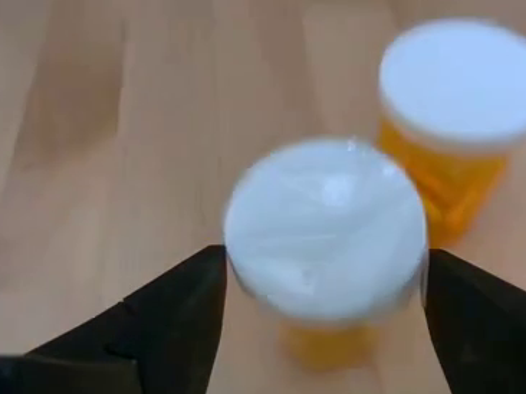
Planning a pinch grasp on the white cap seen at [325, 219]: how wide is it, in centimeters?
approx. 4.2cm
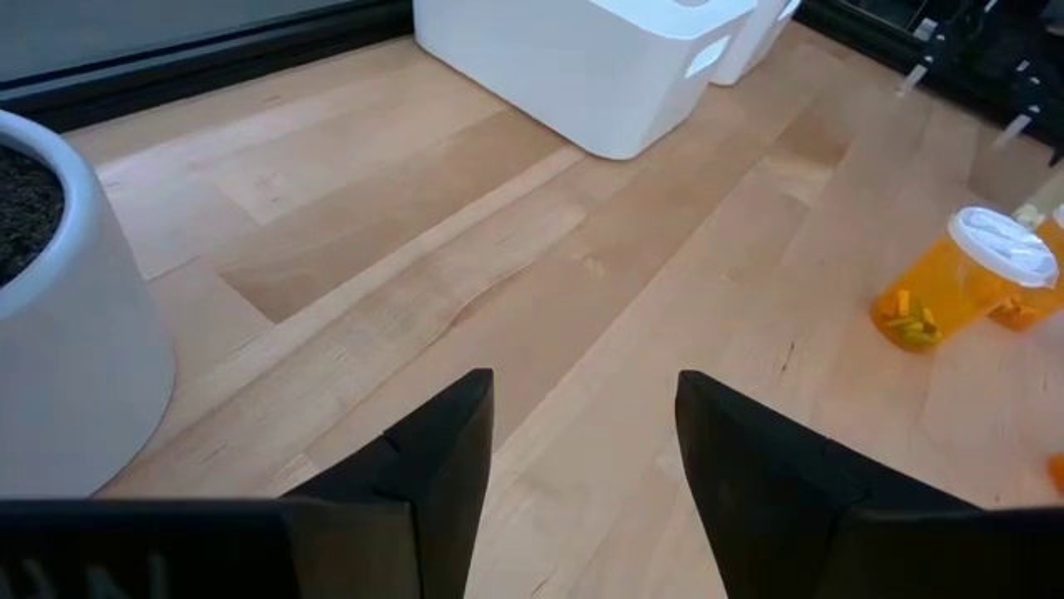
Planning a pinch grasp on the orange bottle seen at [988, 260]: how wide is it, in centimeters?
approx. 4.1cm
